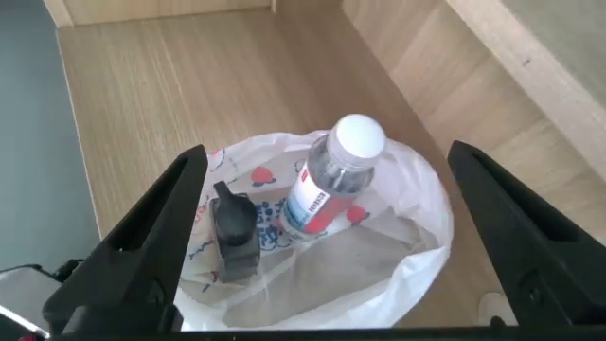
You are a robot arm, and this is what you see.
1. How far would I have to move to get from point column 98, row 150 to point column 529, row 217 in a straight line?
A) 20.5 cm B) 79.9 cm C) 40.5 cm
C
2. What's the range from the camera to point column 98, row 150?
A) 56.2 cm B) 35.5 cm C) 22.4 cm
B
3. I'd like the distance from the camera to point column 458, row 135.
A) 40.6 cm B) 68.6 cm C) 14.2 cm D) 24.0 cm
A
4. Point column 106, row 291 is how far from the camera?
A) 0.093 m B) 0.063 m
B
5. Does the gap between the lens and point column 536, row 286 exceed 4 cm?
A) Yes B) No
A
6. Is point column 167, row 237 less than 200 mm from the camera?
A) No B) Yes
B
